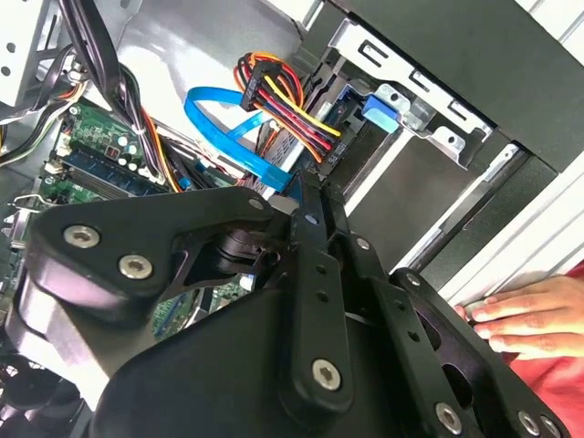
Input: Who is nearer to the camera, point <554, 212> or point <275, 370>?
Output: point <275, 370>
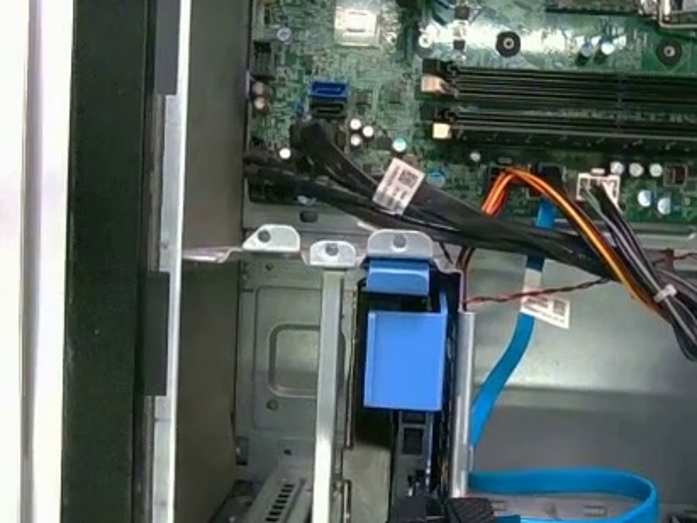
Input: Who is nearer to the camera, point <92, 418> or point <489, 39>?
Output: point <92, 418>
